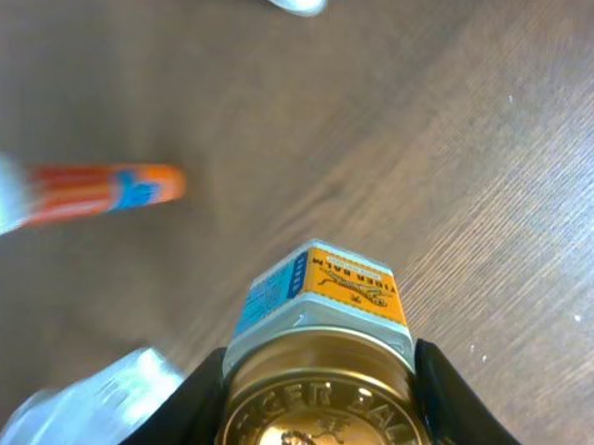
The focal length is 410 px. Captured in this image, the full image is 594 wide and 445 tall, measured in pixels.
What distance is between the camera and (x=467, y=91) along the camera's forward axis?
232mm

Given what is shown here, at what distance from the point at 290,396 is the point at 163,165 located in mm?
243

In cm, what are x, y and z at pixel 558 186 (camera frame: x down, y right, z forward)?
(-2.0, 15.0, 22.8)

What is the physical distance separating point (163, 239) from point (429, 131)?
198 mm

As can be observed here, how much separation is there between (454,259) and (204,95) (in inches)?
7.63

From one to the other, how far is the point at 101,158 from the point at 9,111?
0.09 meters

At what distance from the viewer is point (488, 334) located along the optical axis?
25.2 centimetres

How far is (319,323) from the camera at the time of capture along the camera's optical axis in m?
0.08

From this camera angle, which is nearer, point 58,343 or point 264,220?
point 264,220

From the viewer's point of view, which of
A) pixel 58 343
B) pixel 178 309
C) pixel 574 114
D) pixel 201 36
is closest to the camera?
pixel 574 114

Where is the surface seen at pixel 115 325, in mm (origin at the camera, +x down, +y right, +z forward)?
(82, -143, 322)

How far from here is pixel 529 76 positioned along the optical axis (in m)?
0.22

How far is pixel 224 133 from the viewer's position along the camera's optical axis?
273 millimetres

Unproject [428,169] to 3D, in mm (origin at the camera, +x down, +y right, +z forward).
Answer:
(-32, 80, 244)

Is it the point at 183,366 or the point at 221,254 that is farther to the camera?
the point at 183,366

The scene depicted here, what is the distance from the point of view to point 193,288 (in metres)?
0.30

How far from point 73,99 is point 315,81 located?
0.18 meters

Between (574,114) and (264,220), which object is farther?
(264,220)

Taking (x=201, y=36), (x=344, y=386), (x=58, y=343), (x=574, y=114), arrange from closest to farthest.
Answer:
(x=344, y=386) < (x=574, y=114) < (x=201, y=36) < (x=58, y=343)

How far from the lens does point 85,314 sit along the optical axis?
12.90 inches

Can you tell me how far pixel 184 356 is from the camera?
0.31 m

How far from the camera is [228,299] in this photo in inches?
11.55

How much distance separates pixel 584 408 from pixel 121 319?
32.5 cm
